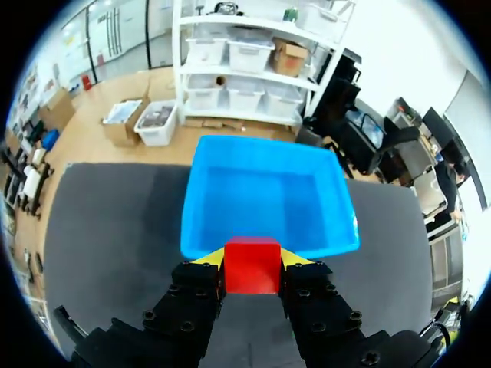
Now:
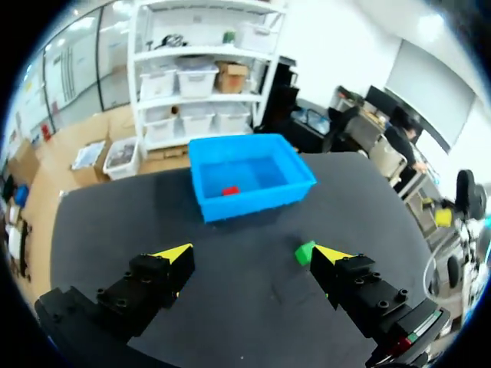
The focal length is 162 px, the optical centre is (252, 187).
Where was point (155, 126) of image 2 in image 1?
[197, 93]
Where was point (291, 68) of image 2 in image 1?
[356, 64]
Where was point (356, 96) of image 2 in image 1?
[415, 114]
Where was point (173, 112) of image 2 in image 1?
[219, 82]
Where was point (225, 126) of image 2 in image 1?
[274, 108]
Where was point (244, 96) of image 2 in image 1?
[299, 82]
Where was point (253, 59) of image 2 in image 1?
[316, 44]
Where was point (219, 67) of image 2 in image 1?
[275, 45]
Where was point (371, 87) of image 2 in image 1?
[431, 108]
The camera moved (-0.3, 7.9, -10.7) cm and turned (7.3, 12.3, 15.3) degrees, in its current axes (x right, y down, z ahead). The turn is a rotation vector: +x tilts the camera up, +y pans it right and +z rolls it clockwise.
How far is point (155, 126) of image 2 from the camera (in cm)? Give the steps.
In image 1: (197, 93)
Lens distortion: too large to triangulate
Depth ≈ 111.2 cm
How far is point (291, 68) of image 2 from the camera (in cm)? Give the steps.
In image 1: (356, 64)
Lens distortion: too large to triangulate
Depth ≈ 151.2 cm
